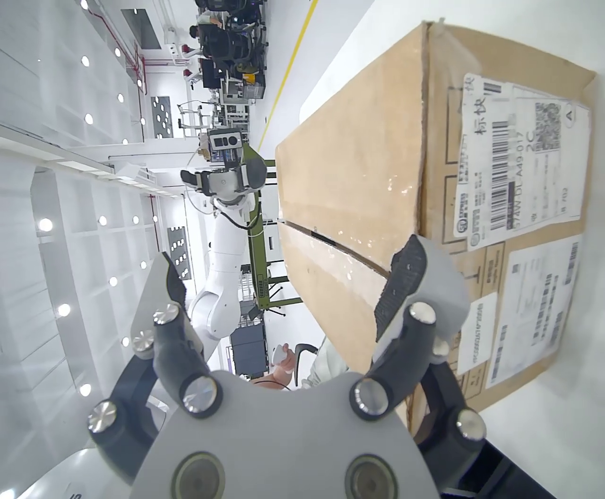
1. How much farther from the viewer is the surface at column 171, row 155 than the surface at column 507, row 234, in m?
5.28 m.
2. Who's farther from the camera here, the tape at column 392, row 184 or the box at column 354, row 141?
The box.
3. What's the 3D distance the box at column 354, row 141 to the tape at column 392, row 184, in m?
0.04 m.
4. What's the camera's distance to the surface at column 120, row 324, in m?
5.08 m.
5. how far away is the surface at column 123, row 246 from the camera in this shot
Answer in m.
5.57 m.
